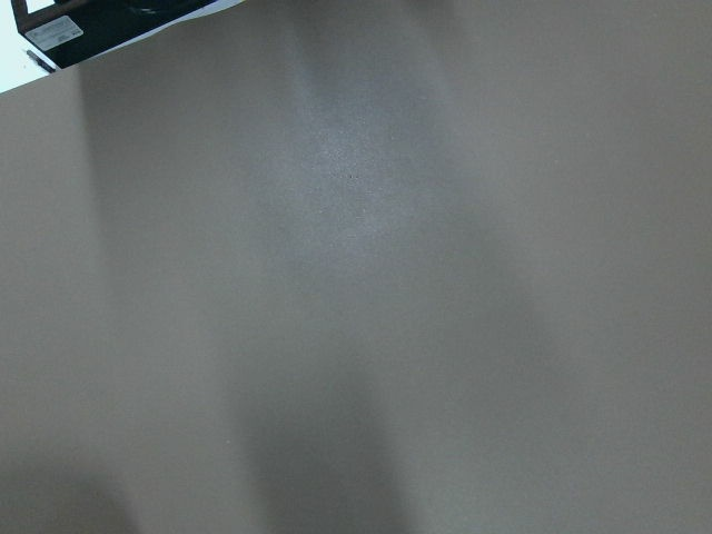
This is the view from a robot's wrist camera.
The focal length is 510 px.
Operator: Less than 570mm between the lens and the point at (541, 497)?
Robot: Yes
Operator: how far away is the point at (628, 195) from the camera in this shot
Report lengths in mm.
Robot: About 369mm
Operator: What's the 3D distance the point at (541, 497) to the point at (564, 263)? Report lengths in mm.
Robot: About 159mm
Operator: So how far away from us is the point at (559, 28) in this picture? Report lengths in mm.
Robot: About 404mm
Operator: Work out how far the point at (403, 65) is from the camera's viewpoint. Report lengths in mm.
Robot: About 418mm
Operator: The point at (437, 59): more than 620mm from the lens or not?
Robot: No
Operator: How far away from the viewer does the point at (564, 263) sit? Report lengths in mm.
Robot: About 366mm
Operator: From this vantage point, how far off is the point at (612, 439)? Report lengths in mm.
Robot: About 338mm
